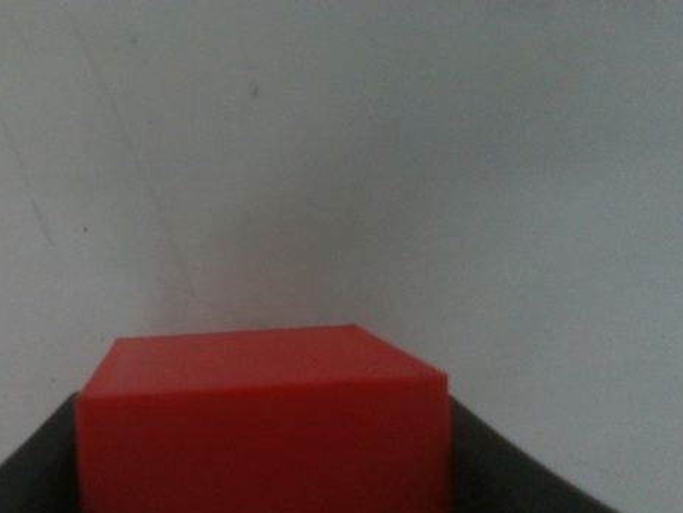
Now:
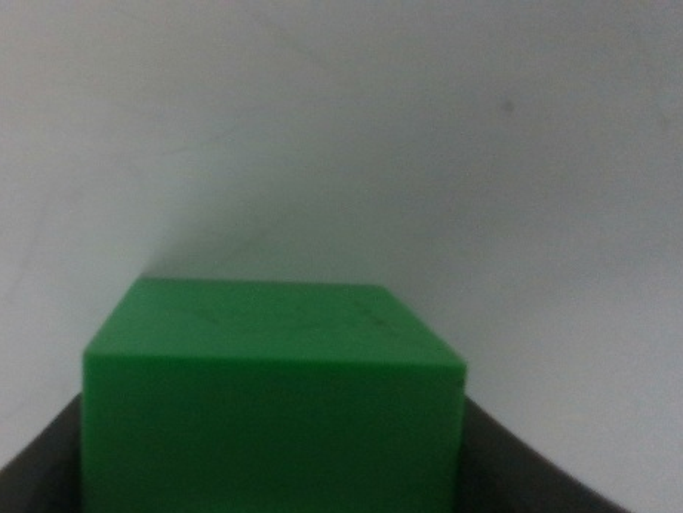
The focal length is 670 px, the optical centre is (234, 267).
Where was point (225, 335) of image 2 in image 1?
moved
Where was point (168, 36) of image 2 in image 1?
out of view
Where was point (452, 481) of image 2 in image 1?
on the gripper
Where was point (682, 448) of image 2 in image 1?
out of view
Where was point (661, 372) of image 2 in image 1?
out of view
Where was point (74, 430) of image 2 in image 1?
on the gripper
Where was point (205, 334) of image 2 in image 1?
moved
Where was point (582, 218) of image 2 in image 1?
out of view
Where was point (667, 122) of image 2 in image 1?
out of view
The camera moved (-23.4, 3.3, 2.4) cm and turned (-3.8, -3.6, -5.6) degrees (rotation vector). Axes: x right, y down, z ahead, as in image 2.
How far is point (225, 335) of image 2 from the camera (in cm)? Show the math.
Same point in image 1: it moved, so can't triangulate
Depth ~ 10.4 cm
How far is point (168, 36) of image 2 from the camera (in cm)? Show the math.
Same point in image 1: out of view, so can't triangulate
Depth ~ 12.8 cm
